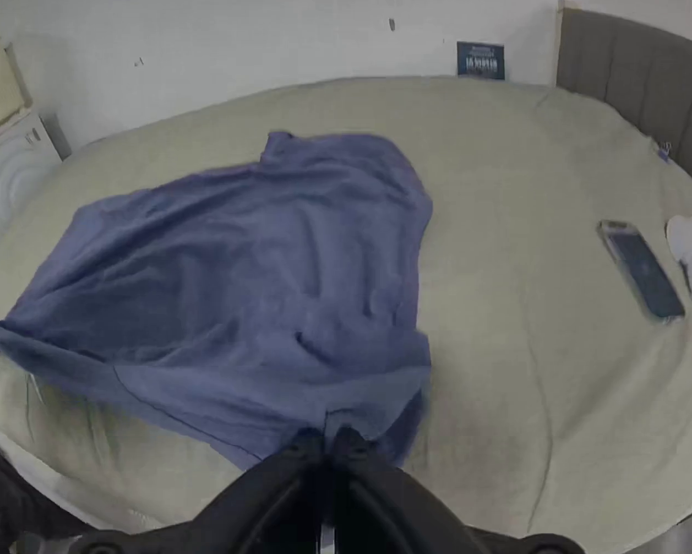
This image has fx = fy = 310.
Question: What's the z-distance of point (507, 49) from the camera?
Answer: 830 mm

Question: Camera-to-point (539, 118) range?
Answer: 520 mm

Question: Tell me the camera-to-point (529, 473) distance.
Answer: 160 mm

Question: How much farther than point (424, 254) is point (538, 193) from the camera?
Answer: 48 mm

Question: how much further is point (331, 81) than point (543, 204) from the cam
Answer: 584 mm

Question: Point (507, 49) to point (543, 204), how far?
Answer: 936 mm

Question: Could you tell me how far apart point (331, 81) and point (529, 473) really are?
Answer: 1103 mm

